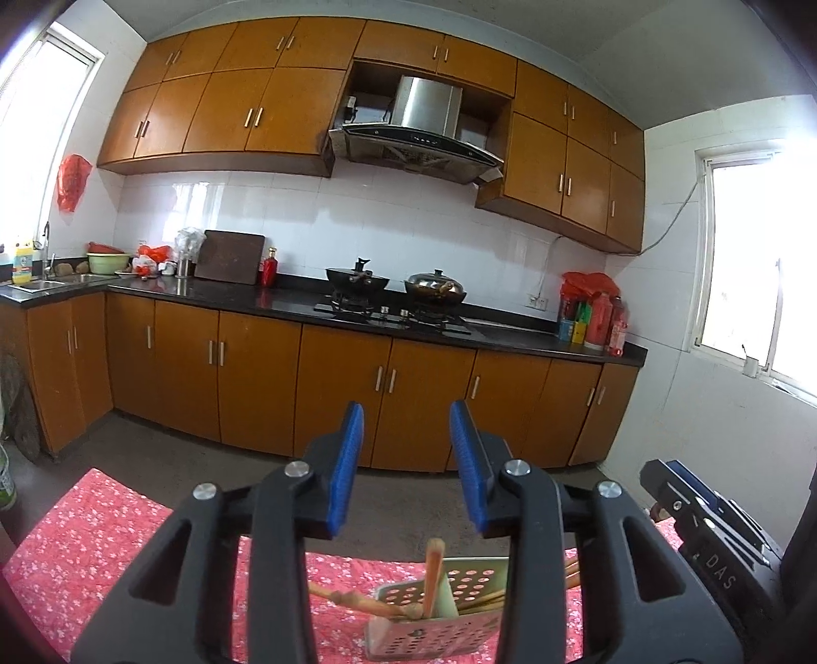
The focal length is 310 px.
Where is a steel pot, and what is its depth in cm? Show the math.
Position in the image: (429, 289)
Edges: (405, 288), (462, 286)
Apparent size = √((462 − 405)² + (288 − 286)²) = 57 px
Actual size ≈ 26.4 cm
Distance = focal length × actual size / apparent size = 310 × 26.4 / 57 = 143.6 cm
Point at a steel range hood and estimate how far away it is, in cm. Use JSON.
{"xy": [418, 141], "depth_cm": 119.7}
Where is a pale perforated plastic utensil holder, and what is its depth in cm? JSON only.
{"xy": [472, 577], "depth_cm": 21.2}
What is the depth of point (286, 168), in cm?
140.8
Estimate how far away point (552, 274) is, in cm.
185.3
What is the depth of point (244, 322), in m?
1.125
